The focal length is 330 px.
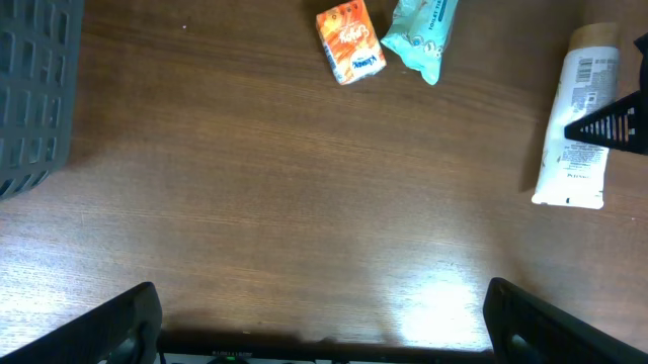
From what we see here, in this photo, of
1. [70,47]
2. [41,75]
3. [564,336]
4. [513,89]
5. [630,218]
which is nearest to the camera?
[564,336]

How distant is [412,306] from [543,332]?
382 millimetres

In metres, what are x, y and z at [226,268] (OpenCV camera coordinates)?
(-0.114, 0.100, 0.381)

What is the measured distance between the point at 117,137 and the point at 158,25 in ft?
0.408

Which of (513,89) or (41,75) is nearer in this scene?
(41,75)

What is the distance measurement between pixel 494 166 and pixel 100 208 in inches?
18.34

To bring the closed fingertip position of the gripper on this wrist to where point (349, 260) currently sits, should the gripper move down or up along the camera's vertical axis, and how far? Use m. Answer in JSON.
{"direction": "down", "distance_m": 0.062}

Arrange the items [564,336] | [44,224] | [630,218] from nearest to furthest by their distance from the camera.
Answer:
[564,336], [44,224], [630,218]

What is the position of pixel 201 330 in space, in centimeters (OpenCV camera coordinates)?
(-14.5, 17.4, 38.6)

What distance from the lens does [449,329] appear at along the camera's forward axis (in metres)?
0.436

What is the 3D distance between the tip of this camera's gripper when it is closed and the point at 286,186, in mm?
290

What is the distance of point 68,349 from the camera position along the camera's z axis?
6.3 cm

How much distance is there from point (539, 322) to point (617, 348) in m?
0.013

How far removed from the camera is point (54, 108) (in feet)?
0.987

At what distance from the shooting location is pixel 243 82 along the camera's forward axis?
0.359 m

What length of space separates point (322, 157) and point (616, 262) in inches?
17.71

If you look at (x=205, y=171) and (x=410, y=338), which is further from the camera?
(x=410, y=338)

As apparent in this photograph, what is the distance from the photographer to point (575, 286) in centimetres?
45.9

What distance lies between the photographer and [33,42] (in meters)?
0.255

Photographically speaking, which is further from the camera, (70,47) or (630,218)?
(630,218)

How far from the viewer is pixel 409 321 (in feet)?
1.397

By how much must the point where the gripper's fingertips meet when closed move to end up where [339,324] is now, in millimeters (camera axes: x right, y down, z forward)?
(20, 144, 316)

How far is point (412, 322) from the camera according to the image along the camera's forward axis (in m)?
0.427

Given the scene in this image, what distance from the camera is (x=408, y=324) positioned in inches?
16.78

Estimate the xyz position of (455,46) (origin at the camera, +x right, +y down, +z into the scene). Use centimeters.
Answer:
(15.5, -16.3, 39.0)

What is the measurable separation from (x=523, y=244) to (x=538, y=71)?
0.225m

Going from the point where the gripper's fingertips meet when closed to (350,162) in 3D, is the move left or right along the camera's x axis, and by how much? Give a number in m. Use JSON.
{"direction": "right", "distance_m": 0.032}
